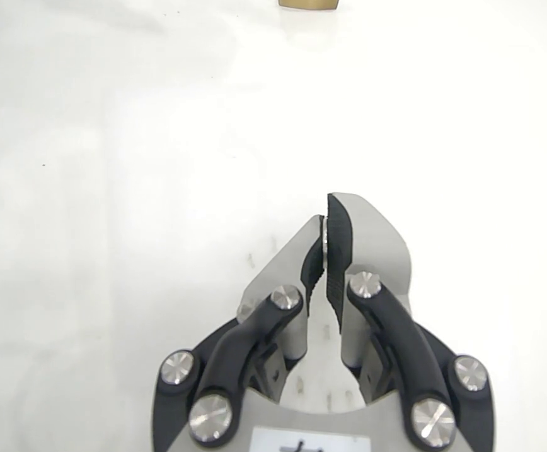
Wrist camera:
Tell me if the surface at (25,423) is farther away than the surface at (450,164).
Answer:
No.
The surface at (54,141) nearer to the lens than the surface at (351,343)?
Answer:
No.
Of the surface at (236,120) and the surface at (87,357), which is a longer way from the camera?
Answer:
That's the surface at (236,120).
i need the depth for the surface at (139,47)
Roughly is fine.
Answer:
Estimated at 8 inches.
